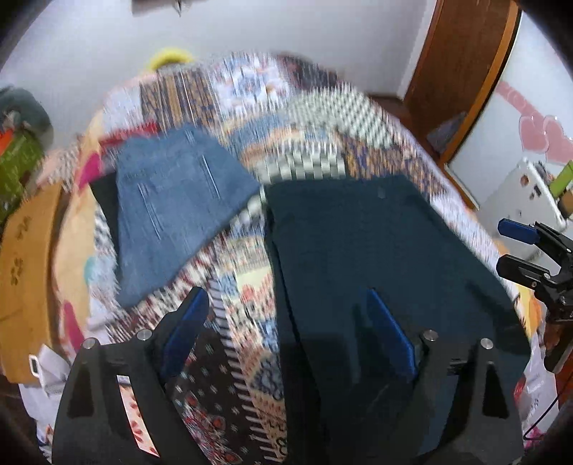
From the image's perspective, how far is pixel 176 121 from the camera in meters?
0.422

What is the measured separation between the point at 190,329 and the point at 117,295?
0.814 ft

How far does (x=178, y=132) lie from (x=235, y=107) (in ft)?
0.548

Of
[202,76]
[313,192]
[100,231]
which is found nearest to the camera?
[313,192]

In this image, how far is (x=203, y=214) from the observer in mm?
271

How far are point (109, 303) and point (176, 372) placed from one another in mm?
265

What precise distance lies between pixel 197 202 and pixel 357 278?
229 mm

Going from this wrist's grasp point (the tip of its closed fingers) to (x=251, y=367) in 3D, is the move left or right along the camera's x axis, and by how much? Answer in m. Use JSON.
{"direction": "left", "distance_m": 0.029}

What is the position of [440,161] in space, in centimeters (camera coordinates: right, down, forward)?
(103.9, -46.9, 119.2)

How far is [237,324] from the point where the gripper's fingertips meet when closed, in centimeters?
7.9

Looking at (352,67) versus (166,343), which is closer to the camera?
(166,343)

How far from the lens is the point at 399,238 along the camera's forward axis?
0.194 m

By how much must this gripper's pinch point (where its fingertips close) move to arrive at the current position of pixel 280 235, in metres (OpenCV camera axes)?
(-0.006, -0.030, 0.058)

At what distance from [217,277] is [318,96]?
481mm

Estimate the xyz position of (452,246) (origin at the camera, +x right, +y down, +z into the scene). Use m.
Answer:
(0.171, 0.017, 0.183)

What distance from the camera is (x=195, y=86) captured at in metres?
0.456

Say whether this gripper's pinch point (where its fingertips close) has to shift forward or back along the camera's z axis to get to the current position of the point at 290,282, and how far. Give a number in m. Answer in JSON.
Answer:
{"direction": "forward", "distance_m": 0.035}

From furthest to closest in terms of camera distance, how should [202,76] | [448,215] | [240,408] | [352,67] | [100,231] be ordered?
[352,67]
[202,76]
[448,215]
[100,231]
[240,408]

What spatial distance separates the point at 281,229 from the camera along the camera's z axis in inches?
7.55

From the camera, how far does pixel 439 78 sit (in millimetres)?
1306

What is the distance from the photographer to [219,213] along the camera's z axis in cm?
26.0

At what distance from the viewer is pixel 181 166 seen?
32.5cm

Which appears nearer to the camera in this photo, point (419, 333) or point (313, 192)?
point (419, 333)

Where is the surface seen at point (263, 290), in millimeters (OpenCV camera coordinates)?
(-23, 56, 198)

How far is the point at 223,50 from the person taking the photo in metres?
0.955

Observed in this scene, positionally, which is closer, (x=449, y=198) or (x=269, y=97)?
(x=449, y=198)

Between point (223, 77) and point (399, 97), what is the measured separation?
2208 mm
